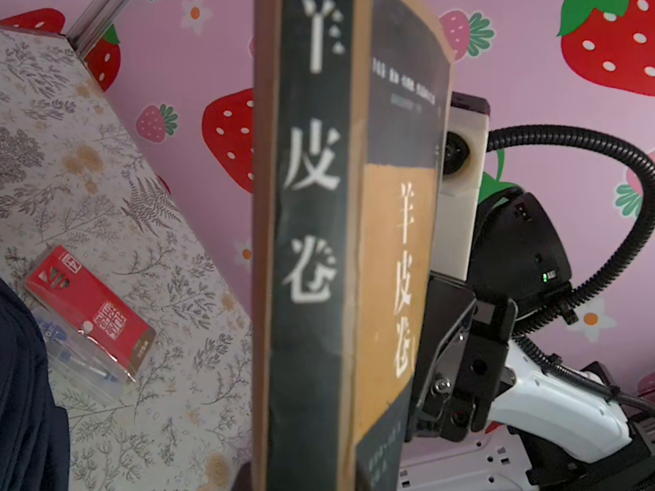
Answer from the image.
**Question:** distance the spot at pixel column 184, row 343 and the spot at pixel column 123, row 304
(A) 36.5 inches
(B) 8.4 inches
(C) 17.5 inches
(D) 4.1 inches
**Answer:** D

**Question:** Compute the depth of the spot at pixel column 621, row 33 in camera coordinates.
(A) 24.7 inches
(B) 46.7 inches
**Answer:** A

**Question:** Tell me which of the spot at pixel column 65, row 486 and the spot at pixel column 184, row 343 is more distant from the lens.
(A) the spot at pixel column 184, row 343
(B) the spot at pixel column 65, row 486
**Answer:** A

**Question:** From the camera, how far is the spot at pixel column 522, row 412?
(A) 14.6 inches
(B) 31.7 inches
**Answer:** A

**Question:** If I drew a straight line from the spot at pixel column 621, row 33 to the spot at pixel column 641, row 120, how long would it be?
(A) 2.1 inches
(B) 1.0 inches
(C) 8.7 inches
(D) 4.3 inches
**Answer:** D

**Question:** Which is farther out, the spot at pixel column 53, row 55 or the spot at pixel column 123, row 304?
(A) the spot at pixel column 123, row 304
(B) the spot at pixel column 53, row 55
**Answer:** B

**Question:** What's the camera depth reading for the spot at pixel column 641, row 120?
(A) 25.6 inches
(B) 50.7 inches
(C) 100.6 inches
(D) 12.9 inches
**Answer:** A

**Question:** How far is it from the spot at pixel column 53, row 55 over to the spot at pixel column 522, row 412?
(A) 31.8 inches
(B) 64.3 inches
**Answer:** A

